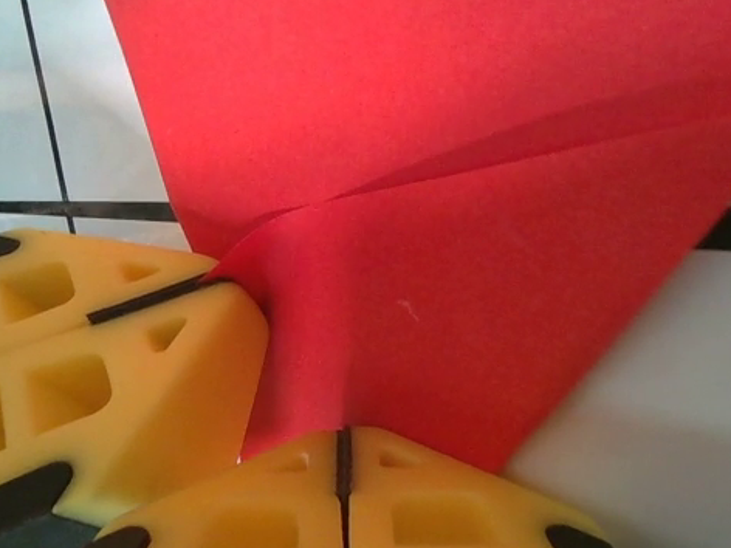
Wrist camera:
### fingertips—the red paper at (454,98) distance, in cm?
about 5.7 cm

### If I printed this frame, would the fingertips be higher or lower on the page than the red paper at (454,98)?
lower

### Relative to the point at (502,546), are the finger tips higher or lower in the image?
higher

